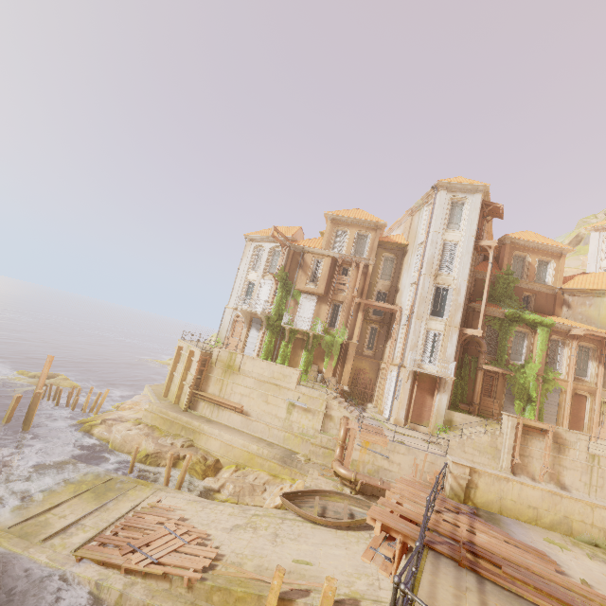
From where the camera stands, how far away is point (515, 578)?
6.01m

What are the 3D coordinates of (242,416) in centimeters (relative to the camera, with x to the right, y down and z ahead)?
(-475, 894, 2394)

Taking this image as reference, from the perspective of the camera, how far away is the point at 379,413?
26438mm

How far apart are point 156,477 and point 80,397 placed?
753 inches

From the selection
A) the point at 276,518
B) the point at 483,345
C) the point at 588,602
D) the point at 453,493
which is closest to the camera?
the point at 588,602

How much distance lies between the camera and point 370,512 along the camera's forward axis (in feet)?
23.5

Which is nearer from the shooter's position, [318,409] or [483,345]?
[318,409]

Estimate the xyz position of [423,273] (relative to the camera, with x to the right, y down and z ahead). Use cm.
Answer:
(1010, -249, 2534)

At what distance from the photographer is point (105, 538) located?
42.6ft

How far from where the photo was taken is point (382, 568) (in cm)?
645

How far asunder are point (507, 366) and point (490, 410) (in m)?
3.87

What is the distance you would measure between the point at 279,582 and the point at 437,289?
21902 mm

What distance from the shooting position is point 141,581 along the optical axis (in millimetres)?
11336

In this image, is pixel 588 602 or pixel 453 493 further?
pixel 453 493

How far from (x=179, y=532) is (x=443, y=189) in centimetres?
2968

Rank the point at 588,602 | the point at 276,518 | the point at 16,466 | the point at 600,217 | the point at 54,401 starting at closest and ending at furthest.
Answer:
the point at 588,602
the point at 276,518
the point at 16,466
the point at 54,401
the point at 600,217

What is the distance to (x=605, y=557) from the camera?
8.24 meters

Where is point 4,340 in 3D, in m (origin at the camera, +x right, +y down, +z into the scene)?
(-51.88, 6.50, 52.62)

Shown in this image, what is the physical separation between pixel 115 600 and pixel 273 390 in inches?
563

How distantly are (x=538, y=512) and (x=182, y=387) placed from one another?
25051 millimetres

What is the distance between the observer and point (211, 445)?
72.9ft

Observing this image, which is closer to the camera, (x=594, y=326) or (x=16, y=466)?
(x=16, y=466)

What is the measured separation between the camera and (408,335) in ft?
81.0
